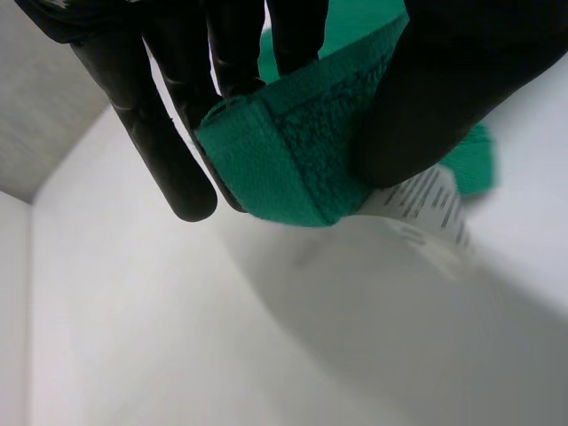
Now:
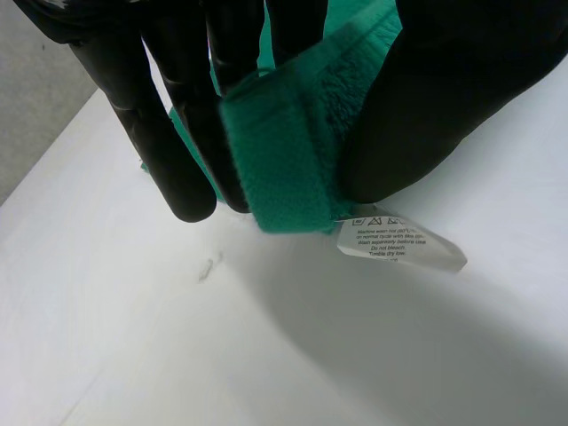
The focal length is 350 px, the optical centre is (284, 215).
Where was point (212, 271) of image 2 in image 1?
[314, 254]
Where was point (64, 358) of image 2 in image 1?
[119, 340]
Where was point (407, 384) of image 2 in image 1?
out of view
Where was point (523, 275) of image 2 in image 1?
out of view
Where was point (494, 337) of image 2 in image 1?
out of view
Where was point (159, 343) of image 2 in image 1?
[241, 341]
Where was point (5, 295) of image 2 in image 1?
[58, 260]
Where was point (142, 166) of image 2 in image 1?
hidden
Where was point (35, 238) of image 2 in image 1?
[89, 201]
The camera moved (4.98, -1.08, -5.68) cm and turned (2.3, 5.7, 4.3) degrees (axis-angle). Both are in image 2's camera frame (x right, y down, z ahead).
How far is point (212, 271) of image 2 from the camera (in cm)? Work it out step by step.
In image 1: (314, 254)
Lens distortion: small
Corrected for the turn = (314, 254) rotated by (-2.3, -5.7, -4.3) degrees = (283, 267)
Parallax in x = 283 − 212 = 71 px
Pixels from centre = 283 − 284 = -1 px
Depth = (focal length × move right − pixels from centre × move ahead) / parallax = (350 × 4.98 − (-1) × (-5.68)) / 71 = (1743 − 5.68) / 71 = 1737.32 / 71 = 24.5 cm
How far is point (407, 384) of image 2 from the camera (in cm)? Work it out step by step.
In image 1: out of view, so can't triangulate
Estimated depth ≈ 14.7 cm
